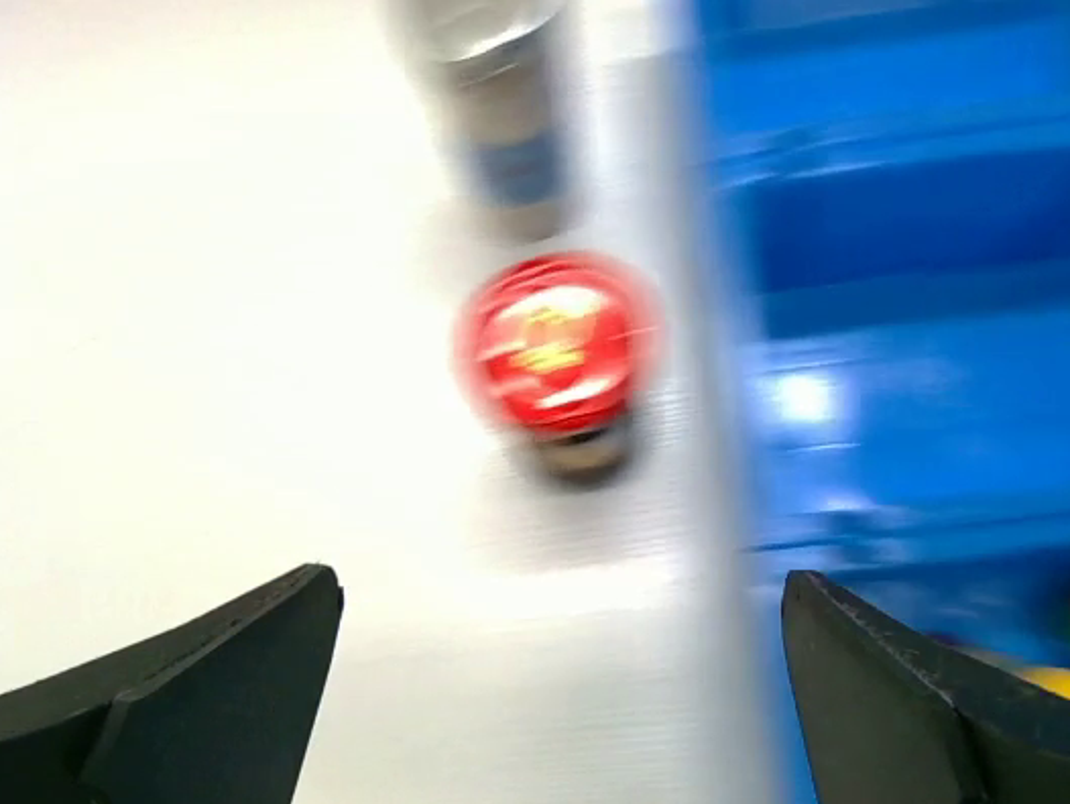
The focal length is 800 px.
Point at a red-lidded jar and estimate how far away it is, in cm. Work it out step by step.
Location: (562, 324)
Opposite edges: (472, 367), (647, 367)
Apparent span = 647 - 472 = 175 px
Real span ~ 6.1 cm
Depth = focal length * real span / apparent span = 800 * 6.1 / 175 = 27.9 cm
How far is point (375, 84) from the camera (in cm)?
44.9
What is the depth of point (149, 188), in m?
0.450
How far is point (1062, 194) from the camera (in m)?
0.339
